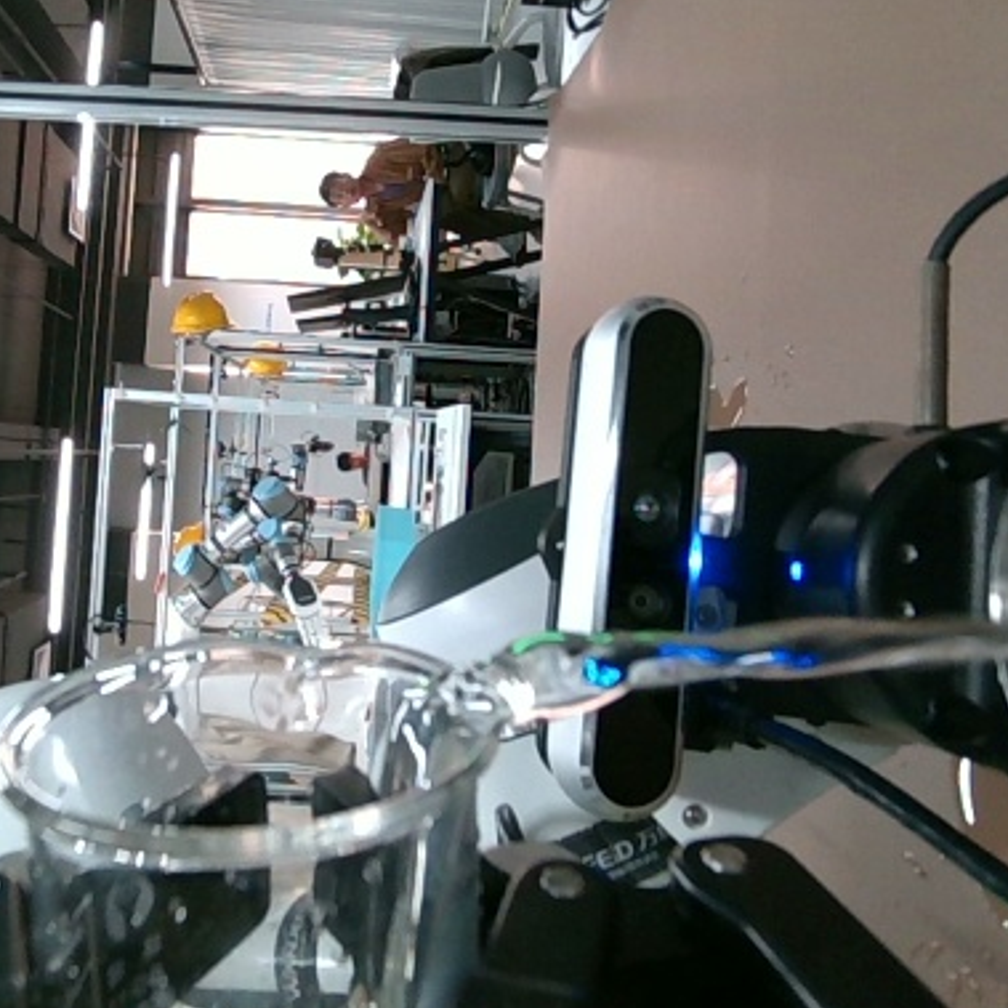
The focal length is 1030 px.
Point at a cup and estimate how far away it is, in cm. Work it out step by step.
Location: (333, 921)
Edge pixels: (33, 843), (474, 843)
Size in pixels = 474 - 33 = 441 px
Physical size ≈ 4.6 cm
Depth = focal length × physical size / size in pixels = 1030 × 4.6 / 441 = 10.7 cm
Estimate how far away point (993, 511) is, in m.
0.183
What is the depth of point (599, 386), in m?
0.223
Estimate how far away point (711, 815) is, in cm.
27.0
